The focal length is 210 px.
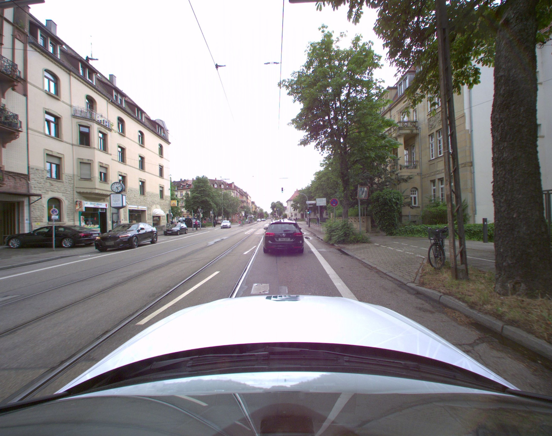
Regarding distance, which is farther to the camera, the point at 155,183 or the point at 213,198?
the point at 213,198

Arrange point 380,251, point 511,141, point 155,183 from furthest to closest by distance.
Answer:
point 155,183 → point 380,251 → point 511,141

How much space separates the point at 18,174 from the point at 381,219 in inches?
1019

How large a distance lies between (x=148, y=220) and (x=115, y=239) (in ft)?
64.4

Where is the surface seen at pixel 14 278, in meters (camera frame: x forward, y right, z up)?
(6.23, -8.01, -1.84)

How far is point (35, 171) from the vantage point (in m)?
15.7

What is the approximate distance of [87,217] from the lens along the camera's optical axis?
2160 cm

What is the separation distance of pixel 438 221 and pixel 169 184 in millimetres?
38192

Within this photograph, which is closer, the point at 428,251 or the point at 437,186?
the point at 428,251

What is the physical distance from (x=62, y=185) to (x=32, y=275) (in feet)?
52.7

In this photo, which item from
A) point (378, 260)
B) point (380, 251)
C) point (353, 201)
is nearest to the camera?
point (378, 260)

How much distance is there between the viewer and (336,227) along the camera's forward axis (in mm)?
12834

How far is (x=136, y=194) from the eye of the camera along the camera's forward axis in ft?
89.9

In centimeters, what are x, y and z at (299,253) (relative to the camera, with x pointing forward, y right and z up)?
(847, 79, -150)

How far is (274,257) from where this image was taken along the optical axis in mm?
8178

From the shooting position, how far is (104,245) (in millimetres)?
12137

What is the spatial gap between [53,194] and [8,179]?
3.00 m

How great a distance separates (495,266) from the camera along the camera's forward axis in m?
3.58

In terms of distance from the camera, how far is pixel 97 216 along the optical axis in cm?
2241

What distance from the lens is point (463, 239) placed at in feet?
14.7

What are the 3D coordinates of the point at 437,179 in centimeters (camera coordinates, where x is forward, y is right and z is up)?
(1749, 1335, 308)

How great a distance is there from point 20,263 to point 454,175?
15.9 m
